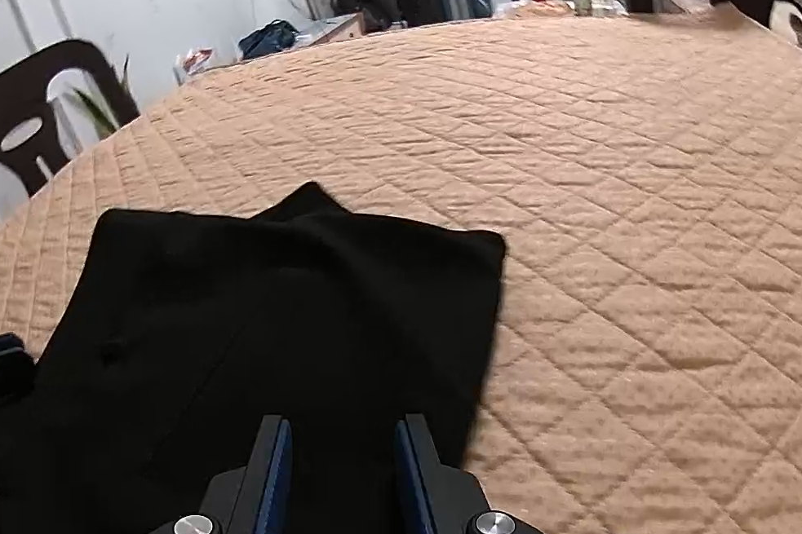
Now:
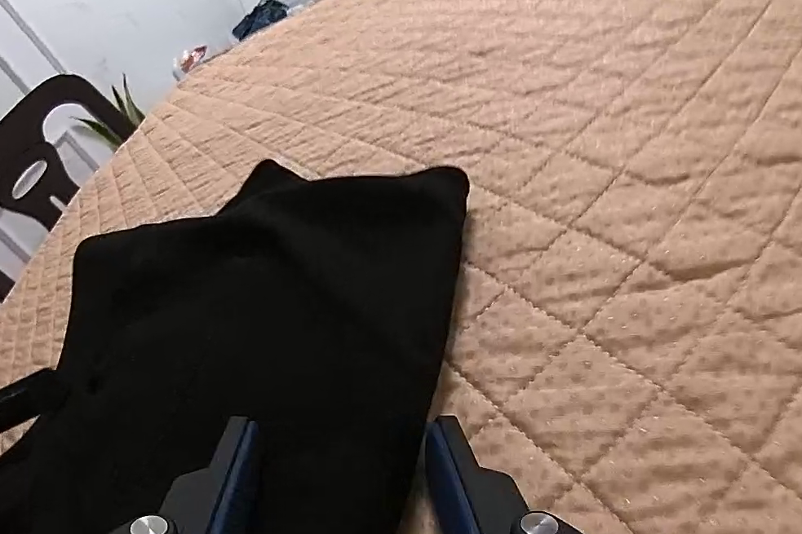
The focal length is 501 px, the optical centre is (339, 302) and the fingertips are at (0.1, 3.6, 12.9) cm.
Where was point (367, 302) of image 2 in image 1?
[420, 333]
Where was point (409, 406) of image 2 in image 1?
[449, 434]
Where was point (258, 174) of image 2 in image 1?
[301, 194]
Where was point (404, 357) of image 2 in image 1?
[453, 390]
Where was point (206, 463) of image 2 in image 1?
[244, 461]
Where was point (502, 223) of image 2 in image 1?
[532, 293]
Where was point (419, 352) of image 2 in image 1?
[465, 388]
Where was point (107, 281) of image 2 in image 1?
[132, 258]
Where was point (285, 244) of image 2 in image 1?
[345, 264]
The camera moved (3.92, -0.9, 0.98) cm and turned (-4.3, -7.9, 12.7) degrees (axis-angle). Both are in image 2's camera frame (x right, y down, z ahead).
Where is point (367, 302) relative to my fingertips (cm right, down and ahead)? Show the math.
In image 1: (420, 333)
Lens distortion: small
Without the rotation = (420, 333) rotated by (4.3, 7.9, -12.7) degrees = (493, 269)
Disparity in x = 493 - 367 = 126 px
Pixels from centre = 493 - 339 = 154 px
Depth = (focal length * move right - pixels from centre * move ahead) / disparity = (501 * 3.92 - 154 * 0.98) / 126 = (1963.92 - 150.92) / 126 = 1813 / 126 = 14.4 cm
Right of the camera = (x - centre x) * depth / focal length = (367 - 339) * 14.4 / 501 = 0.8 cm
Down from the camera = (y - centre y) * depth / focal length = (302 - 302) * 14.4 / 501 = 0.0 cm
Offset = (right, down, depth) - fingertips = (0.8, 0.0, 14.4) - (0.1, 3.6, 12.9) = (0.7, -3.6, 1.5) cm
Is that point where the fingertips would close? no
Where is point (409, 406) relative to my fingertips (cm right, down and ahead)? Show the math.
In image 1: (449, 434)
Lens distortion: small
Without the rotation = (449, 434) rotated by (4.3, 7.9, -12.7) degrees = (545, 364)
Disparity in x = 545 - 409 = 136 px
Pixels from centre = 545 - 339 = 206 px
Depth = (focal length * move right - pixels from centre * move ahead) / disparity = (501 * 3.92 - 206 * 0.98) / 136 = (1963.92 - 201.88) / 136 = 1762.04 / 136 = 13.0 cm
Right of the camera = (x - centre x) * depth / focal length = (409 - 339) * 13.0 / 501 = 1.8 cm
Down from the camera = (y - centre y) * depth / focal length = (406 - 302) * 13.0 / 501 = 2.7 cm
Offset = (right, down, depth) - fingertips = (1.8, 2.7, 13.0) - (0.1, 3.6, 12.9) = (1.7, -0.9, 0.1) cm
Is that point where the fingertips would close? yes
